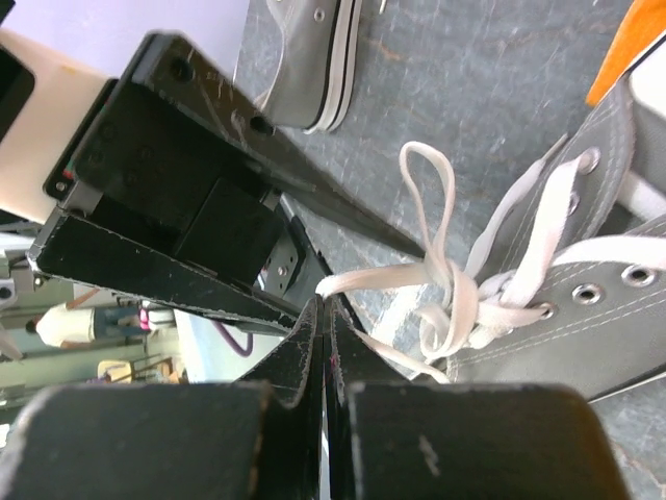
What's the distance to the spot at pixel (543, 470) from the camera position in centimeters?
3.0 centimetres
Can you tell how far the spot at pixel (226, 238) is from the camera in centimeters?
18.4 centimetres
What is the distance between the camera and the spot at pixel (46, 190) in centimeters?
14.3 centimetres
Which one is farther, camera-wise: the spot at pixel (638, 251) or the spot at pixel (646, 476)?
the spot at pixel (646, 476)
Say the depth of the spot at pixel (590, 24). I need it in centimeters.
18.3 centimetres
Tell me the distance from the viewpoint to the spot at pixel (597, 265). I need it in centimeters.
13.4 centimetres
